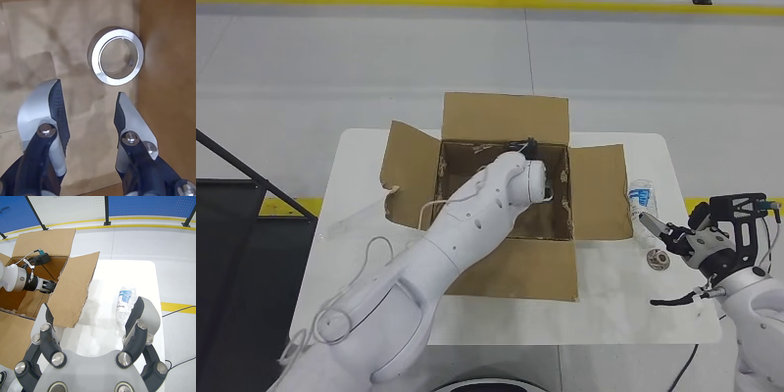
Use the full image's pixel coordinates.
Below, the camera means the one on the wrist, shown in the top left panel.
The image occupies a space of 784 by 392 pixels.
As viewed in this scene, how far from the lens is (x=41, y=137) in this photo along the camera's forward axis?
8.8cm

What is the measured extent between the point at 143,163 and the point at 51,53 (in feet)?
0.367

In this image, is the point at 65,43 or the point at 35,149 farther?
the point at 65,43

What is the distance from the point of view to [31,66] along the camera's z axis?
141mm

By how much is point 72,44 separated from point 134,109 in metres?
0.076

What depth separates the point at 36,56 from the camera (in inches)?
5.48

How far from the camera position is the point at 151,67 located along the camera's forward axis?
5.84 inches

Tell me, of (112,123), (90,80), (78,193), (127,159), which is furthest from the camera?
(78,193)

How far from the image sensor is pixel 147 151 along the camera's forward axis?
0.263 ft

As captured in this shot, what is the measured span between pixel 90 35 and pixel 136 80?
0.065 metres

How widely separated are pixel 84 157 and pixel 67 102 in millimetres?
72

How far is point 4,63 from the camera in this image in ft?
0.440

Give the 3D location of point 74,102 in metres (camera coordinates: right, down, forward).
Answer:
(-0.023, 0.004, 0.165)

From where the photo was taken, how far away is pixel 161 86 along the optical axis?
141 millimetres

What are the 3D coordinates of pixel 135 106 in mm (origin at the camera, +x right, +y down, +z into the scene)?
(40, 9, 185)

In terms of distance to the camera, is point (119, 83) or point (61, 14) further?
point (119, 83)

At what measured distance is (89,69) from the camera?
156 mm

